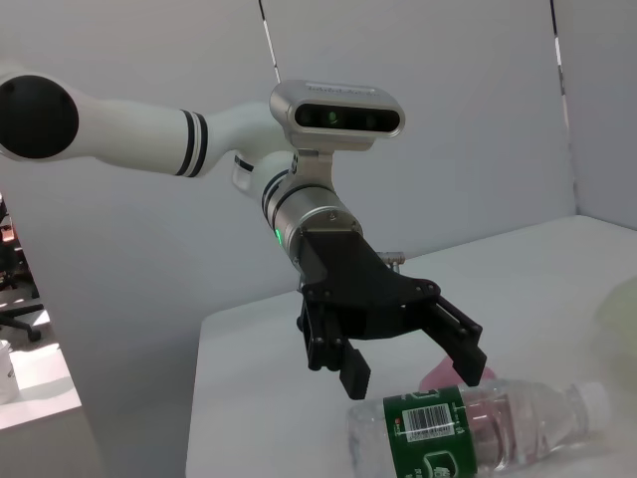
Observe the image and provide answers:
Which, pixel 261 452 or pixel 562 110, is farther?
pixel 562 110

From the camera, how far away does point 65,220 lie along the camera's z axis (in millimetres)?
833

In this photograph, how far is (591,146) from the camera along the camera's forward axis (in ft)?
2.78

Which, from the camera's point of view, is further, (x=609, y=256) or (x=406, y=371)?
(x=609, y=256)

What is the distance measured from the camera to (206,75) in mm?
811

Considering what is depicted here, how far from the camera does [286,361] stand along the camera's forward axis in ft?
2.16

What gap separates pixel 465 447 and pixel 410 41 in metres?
0.60

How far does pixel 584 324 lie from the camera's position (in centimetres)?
58.7

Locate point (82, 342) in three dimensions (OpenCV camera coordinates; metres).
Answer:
(-0.352, 0.147, 0.880)

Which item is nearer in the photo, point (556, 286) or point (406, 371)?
point (406, 371)

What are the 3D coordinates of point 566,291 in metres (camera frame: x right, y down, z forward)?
(0.266, 0.056, 0.668)

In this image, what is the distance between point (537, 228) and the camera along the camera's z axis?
0.91 meters

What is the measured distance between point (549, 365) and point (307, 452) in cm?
22.2

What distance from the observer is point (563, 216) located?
93.1cm

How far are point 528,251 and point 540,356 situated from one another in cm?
30.1

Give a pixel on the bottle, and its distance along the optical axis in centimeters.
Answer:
(478, 429), 40.6 centimeters

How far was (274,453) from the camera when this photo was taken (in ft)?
1.64

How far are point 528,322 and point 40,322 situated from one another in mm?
2147
